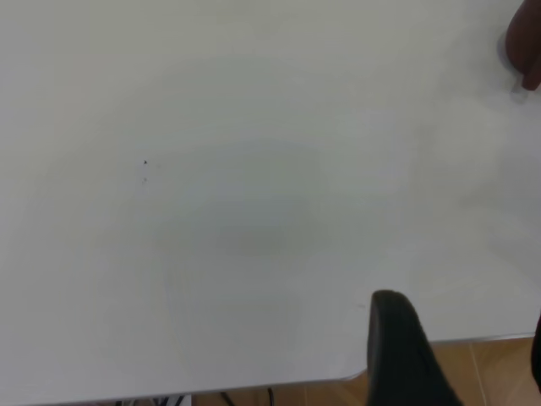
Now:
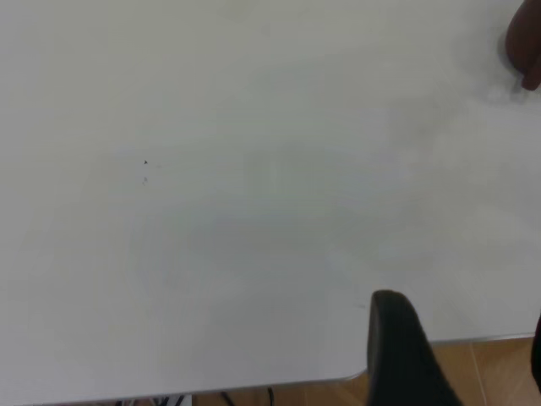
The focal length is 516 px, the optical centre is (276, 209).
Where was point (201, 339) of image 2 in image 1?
[200, 339]
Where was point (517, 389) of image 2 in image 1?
[517, 389]
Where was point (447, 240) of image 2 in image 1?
[447, 241]
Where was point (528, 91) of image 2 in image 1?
[528, 91]
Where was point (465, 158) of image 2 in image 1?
[465, 158]
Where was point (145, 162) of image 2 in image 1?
[145, 162]
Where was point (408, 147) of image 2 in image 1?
[408, 147]
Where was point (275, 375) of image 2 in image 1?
[274, 375]
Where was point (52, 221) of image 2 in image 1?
[51, 220]
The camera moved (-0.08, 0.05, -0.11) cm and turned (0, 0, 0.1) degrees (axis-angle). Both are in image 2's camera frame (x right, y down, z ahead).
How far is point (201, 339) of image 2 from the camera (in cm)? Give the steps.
In image 1: (200, 339)
Lens distortion: small
With the camera's turn undone = (200, 339) rotated by (0, 0, -0.1) degrees = (200, 339)
Parallax in x = 200 - 201 = -1 px, too small to triangulate
Depth: about 46.1 cm
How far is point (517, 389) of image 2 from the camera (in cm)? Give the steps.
In image 1: (517, 389)
Lens distortion: small
With the camera's turn undone = (517, 389) rotated by (0, 0, -0.1) degrees = (517, 389)
Parallax in x = 517 - 517 = 0 px, too small to triangulate
Depth: about 126.9 cm
